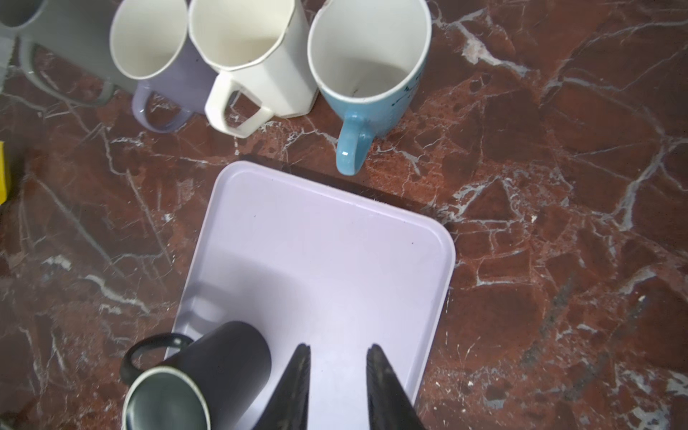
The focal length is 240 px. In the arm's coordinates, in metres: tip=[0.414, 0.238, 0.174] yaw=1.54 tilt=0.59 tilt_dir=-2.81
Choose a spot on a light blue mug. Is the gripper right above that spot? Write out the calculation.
Light blue mug: at (369, 38)
Where the gripper would land: (367, 280)
Error right in the image: about 0.010 m
Error up in the image: about 0.193 m
Image right, in the arm's axes = (cos(yaw), sin(yaw)) = (cos(1.54), sin(1.54)) = (0.031, 1.000)
Image up, in the arm's axes = (-sin(yaw), cos(yaw)) = (-1.000, 0.031)
Move = error right * image right + error up * image up = 0.010 * (0.031, 1.000) + 0.193 * (-1.000, 0.031) = (-0.193, 0.016) m
New position = tip + move = (0.414, 0.238) + (-0.193, 0.016) = (0.221, 0.254) m
Length of the move = sqrt((-0.193)^2 + 0.016^2) = 0.194 m
Lined up (within 0.02 m)? 0.194 >= 0.02, so no
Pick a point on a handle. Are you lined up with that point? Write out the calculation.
Handle: at (225, 85)
Where the gripper would land: (367, 280)
Error right in the image: about -0.098 m
Error up in the image: about 0.151 m
Image right, in the arm's axes = (cos(yaw), sin(yaw)) = (cos(1.54), sin(1.54)) = (0.031, 1.000)
Image up, in the arm's axes = (-sin(yaw), cos(yaw)) = (-1.000, 0.031)
Move = error right * image right + error up * image up = -0.098 * (0.031, 1.000) + 0.151 * (-1.000, 0.031) = (-0.154, -0.093) m
New position = tip + move = (0.414, 0.238) + (-0.154, -0.093) = (0.260, 0.145) m
Length of the move = sqrt((-0.154)^2 + (-0.093)^2) = 0.180 m
Lined up (within 0.02 m)? 0.180 >= 0.02, so no
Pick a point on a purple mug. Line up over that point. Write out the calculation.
Purple mug: at (156, 56)
Where the gripper would land: (367, 280)
Error right in the image: about -0.211 m
Error up in the image: about 0.219 m
Image right, in the arm's axes = (cos(yaw), sin(yaw)) = (cos(1.54), sin(1.54)) = (0.031, 1.000)
Image up, in the arm's axes = (-sin(yaw), cos(yaw)) = (-1.000, 0.031)
Move = error right * image right + error up * image up = -0.211 * (0.031, 1.000) + 0.219 * (-1.000, 0.031) = (-0.226, -0.204) m
New position = tip + move = (0.414, 0.238) + (-0.226, -0.204) = (0.188, 0.034) m
Length of the move = sqrt((-0.226)^2 + (-0.204)^2) = 0.304 m
Lined up before the move (within 0.02 m)? 0.304 >= 0.02, so no
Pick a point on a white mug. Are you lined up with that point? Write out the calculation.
White mug: at (249, 36)
Where the gripper would land: (367, 280)
Error right in the image: about -0.093 m
Error up in the image: about 0.206 m
Image right, in the arm's axes = (cos(yaw), sin(yaw)) = (cos(1.54), sin(1.54)) = (0.031, 1.000)
Image up, in the arm's axes = (-sin(yaw), cos(yaw)) = (-1.000, 0.031)
Move = error right * image right + error up * image up = -0.093 * (0.031, 1.000) + 0.206 * (-1.000, 0.031) = (-0.209, -0.087) m
New position = tip + move = (0.414, 0.238) + (-0.209, -0.087) = (0.205, 0.151) m
Length of the move = sqrt((-0.209)^2 + (-0.087)^2) = 0.226 m
Lined up (within 0.02 m)? 0.226 >= 0.02, so no
